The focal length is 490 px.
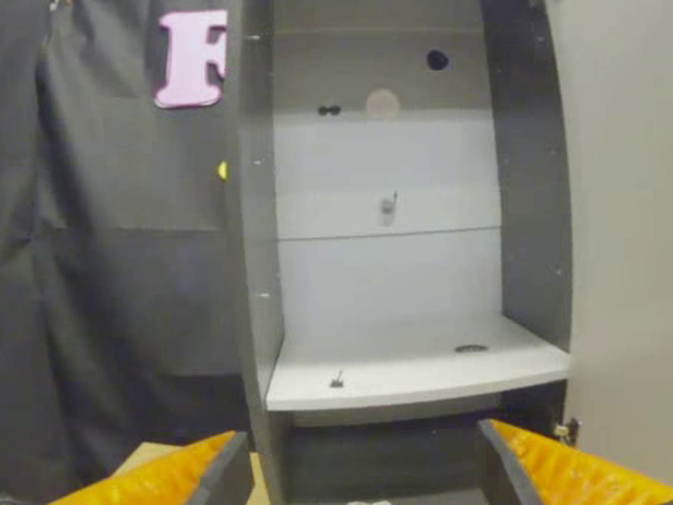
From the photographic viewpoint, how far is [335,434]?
2.444 ft

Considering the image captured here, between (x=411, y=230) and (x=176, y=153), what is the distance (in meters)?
0.658

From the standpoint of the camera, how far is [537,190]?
57.6 centimetres

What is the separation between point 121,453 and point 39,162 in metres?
0.870

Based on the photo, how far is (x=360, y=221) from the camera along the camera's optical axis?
0.725 meters

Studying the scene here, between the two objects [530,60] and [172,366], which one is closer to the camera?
[530,60]

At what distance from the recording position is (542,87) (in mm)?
523

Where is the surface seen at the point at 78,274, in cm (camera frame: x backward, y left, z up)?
(-103.7, 62.2, -7.9)

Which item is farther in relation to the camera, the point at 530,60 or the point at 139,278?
the point at 139,278

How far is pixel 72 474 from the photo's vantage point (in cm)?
96.6

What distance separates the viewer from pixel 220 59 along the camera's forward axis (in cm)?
112.9

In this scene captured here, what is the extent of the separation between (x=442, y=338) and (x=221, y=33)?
1.038 metres

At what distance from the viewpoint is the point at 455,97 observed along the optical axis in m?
0.716

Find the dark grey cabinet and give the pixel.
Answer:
[252,238]

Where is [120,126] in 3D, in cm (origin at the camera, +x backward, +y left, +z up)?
(-106.2, 54.4, 33.7)

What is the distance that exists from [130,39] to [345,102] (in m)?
0.800

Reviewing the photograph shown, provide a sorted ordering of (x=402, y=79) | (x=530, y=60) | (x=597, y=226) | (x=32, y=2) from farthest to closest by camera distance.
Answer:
1. (x=32, y=2)
2. (x=402, y=79)
3. (x=530, y=60)
4. (x=597, y=226)

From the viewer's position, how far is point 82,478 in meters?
1.021
